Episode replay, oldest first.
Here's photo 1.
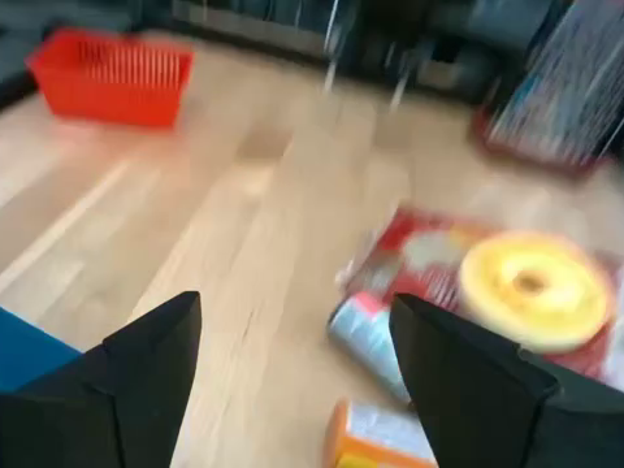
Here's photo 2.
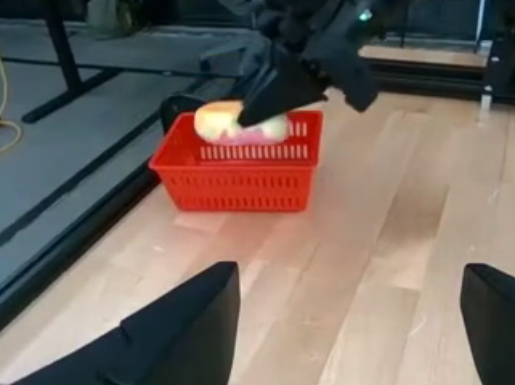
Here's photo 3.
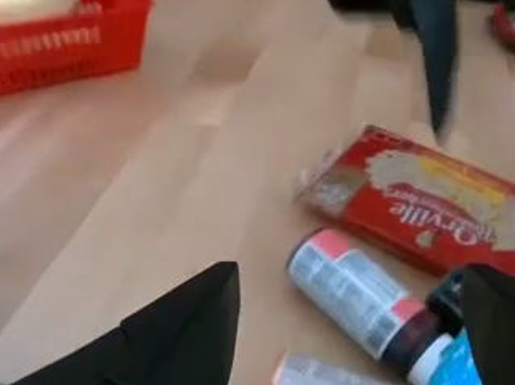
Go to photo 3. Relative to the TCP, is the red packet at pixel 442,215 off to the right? Yes
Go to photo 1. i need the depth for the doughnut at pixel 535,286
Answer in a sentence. The image puts the doughnut at pixel 535,286 at a depth of 26.3 centimeters.
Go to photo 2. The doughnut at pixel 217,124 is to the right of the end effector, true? No
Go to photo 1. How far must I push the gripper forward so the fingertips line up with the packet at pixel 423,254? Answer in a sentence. Only counting the approach direction, the packet at pixel 423,254 is forward of the fingertip plane by 20.6 centimeters.
